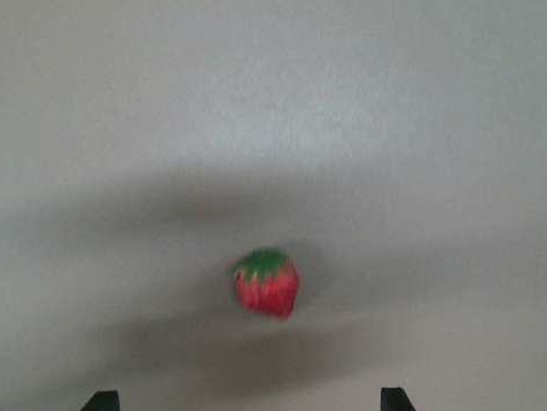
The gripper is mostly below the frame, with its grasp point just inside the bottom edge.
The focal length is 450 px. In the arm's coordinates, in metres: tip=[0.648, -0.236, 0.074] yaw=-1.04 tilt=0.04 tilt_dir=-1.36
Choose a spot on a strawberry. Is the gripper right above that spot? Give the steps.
Strawberry: at (267, 277)
Going straight down, the gripper lands at: (254, 328)
Gap right in the picture: about 0.008 m
Gap up in the picture: about 0.033 m
Picture right, in the arm's axes = (cos(yaw), sin(yaw)) = (cos(-1.04), sin(-1.04)) = (0.506, -0.862)
Picture up, in the arm's axes = (-sin(yaw), cos(yaw)) = (0.862, 0.506)
Move = gap right * picture right + gap up * picture up = 0.008 * (0.506, -0.862) + 0.033 * (0.862, 0.506) = (0.032, 0.010) m
Goal = tip + move = (0.648, -0.236) + (0.032, 0.010) = (0.680, -0.226) m
Length of the move = sqrt(0.032^2 + 0.010^2) = 0.034 m
Lined up (within 0.02 m)? 0.034 >= 0.02, so no
